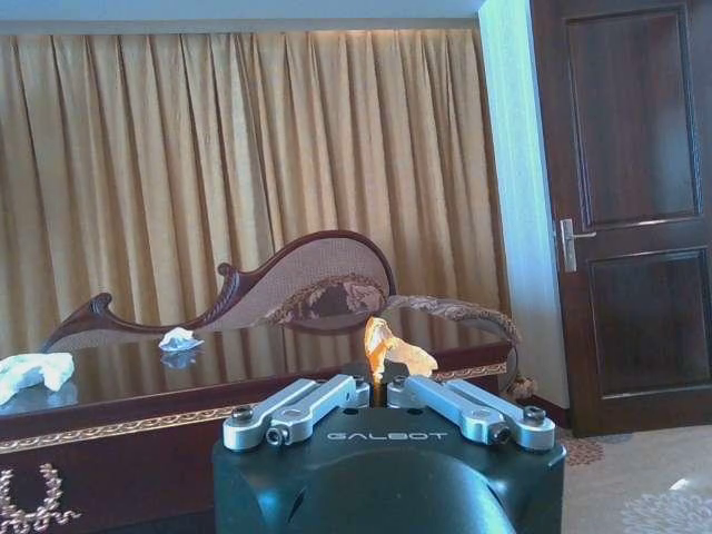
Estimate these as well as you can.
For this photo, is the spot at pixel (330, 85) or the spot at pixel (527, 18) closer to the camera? That's the spot at pixel (527, 18).
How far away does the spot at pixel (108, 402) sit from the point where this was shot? 0.49m, roughly.
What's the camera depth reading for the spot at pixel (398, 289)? About 2.75m from the camera.
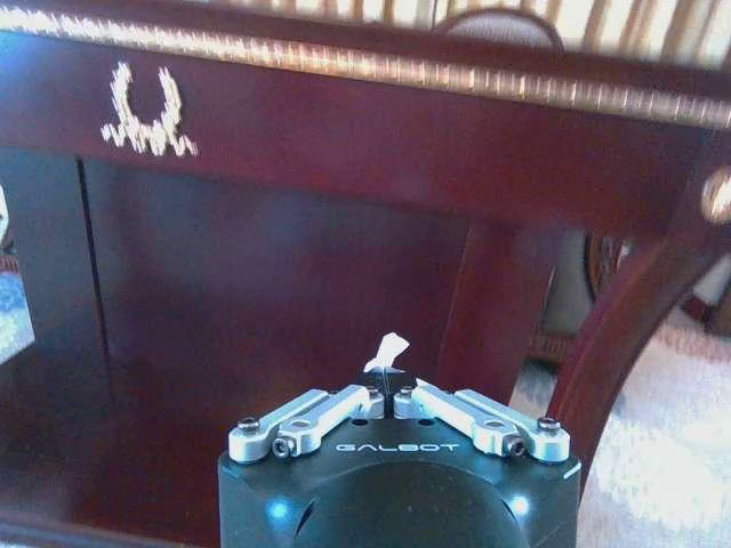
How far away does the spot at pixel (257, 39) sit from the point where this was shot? 0.34m, roughly.
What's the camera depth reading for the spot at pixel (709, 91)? About 0.32m from the camera.
